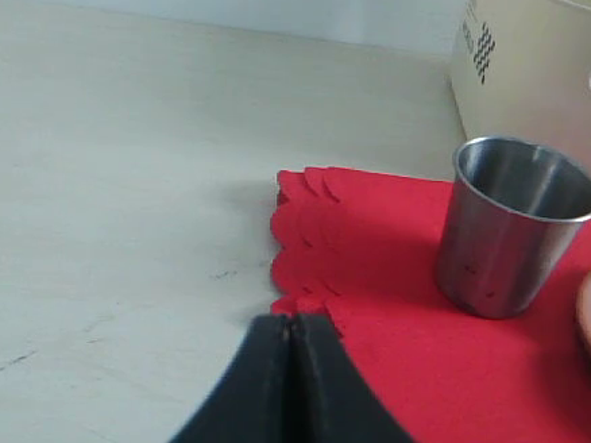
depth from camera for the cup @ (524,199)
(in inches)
Maybe 14.2 inches.
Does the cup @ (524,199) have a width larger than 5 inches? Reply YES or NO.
NO
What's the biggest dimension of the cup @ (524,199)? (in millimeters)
95 millimeters.
